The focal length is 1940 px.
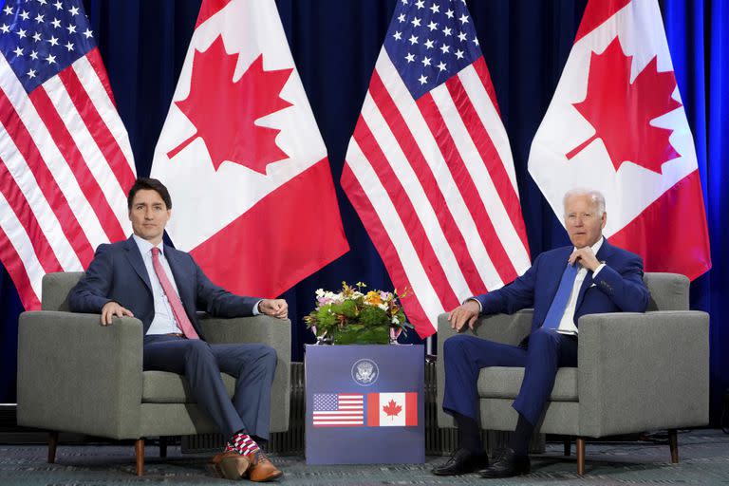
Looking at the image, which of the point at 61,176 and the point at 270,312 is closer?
the point at 270,312

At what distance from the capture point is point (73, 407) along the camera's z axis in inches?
300

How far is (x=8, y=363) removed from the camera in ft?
34.3

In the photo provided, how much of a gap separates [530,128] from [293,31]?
4.90 feet

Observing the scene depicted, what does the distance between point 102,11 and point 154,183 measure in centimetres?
258

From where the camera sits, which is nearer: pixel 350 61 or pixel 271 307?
pixel 271 307

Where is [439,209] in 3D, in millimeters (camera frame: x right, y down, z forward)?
(394, -178, 10281)

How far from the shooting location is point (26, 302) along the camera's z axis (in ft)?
31.8

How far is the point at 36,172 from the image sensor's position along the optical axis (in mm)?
9875

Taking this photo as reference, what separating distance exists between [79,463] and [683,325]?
8.62ft

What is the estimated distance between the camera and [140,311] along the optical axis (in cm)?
812

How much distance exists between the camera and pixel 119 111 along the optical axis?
10.7 metres

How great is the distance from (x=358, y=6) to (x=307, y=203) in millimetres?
1668

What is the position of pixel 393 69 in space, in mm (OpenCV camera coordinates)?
(156, -932, 10445)

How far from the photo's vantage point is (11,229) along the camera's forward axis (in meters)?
9.77

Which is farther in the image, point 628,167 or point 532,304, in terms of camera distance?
point 628,167

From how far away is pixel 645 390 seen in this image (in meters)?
7.77

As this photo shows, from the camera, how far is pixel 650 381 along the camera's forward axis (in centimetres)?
780

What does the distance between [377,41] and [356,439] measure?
3.72 meters

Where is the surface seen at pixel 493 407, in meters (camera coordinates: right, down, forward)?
(0.52, 0.66, 7.84)

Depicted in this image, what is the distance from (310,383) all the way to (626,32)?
11.2 ft
